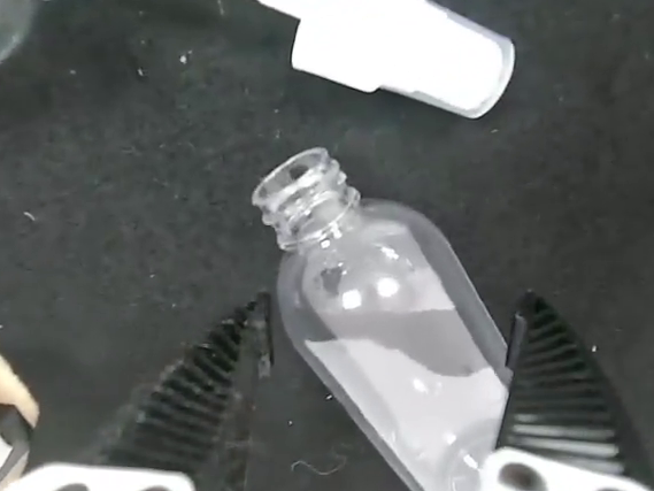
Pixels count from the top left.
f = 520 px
Does the camera see the spot at pixel 579,4 from a shorter distance than the spot at pixel 90,342?
yes
Estimate depth: the spot at pixel 28,343.
about 0.140 m
Based on this photo, what's the distance between the spot at pixel 497,136 and the spot at pixel 28,343?
about 0.134 m
